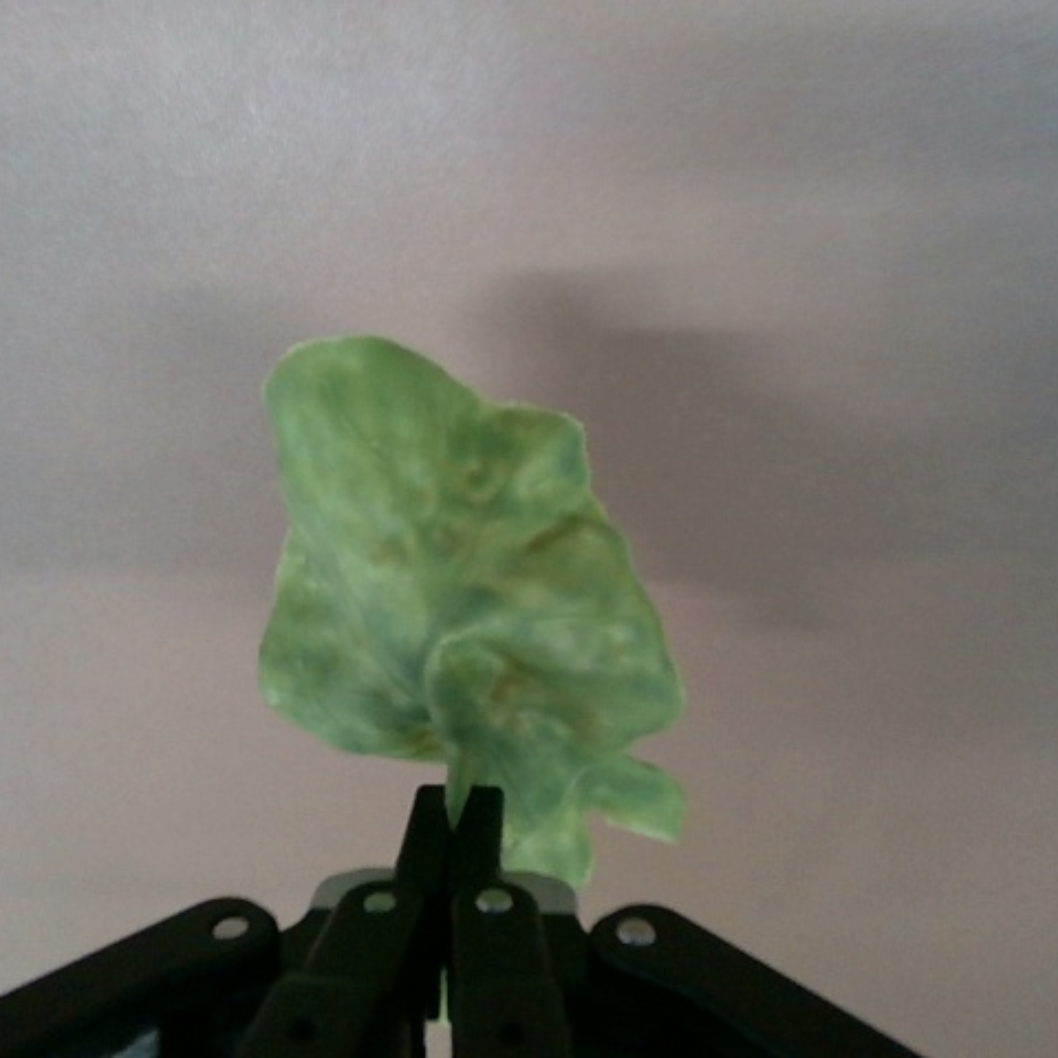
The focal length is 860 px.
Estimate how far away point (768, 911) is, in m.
0.35
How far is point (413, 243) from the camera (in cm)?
24.1
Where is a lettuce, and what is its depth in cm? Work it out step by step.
Position in the image: (463, 618)
Edges: (274, 610), (653, 610)
Apparent span = 653 - 274 = 379 px
Actual span ≈ 7.2 cm
Distance from the camera = focal length · actual span / apparent span = 860 · 7.2 / 379 = 16.3 cm
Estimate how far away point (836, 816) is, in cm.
32.6
